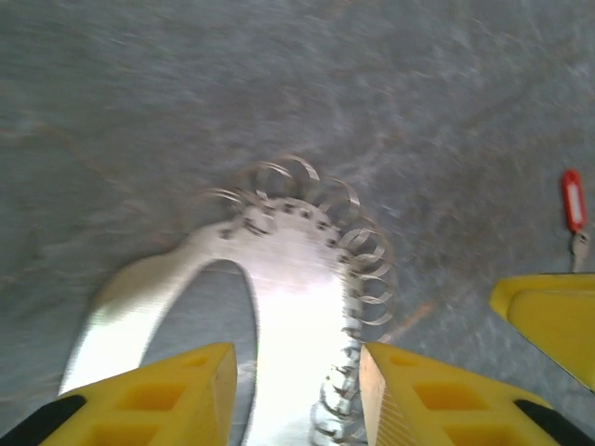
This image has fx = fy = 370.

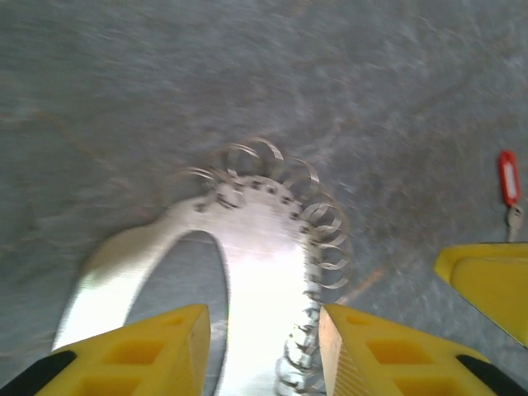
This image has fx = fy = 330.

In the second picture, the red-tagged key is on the right.
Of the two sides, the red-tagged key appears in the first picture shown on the right.
